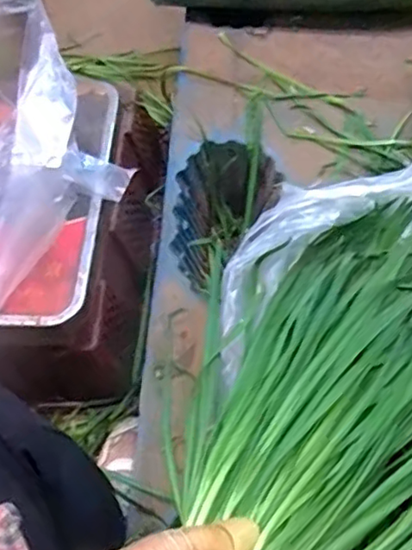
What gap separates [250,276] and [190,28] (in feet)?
1.720

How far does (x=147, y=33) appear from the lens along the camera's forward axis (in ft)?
3.702

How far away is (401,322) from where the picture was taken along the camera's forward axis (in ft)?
1.674

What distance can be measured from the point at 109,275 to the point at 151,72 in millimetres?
475

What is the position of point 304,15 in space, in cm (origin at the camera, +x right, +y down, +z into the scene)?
(15.1, -39.7, 86.3)

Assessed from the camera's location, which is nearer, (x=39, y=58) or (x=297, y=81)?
(x=39, y=58)

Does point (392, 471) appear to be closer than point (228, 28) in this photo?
Yes

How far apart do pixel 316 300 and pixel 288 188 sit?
0.428 ft

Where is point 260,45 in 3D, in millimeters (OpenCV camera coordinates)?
(85, -355, 882)

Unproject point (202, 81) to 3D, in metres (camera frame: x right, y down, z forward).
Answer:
(-0.006, -0.278, 0.831)

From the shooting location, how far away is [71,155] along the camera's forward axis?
62.4cm

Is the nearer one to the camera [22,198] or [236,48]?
[22,198]

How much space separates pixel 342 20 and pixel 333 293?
0.545 meters

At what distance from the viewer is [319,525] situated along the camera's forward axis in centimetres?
39.6

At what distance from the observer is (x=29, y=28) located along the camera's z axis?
22.15 inches

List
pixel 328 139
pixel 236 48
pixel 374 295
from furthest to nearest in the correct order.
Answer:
pixel 236 48, pixel 328 139, pixel 374 295

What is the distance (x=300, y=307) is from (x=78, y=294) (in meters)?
0.233

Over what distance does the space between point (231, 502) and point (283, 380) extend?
110mm

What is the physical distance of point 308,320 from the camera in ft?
1.704

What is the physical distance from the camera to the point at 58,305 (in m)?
0.624

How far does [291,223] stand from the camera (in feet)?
1.834

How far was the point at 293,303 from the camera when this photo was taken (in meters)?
0.540

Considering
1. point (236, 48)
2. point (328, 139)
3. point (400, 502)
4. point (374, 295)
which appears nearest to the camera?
point (400, 502)
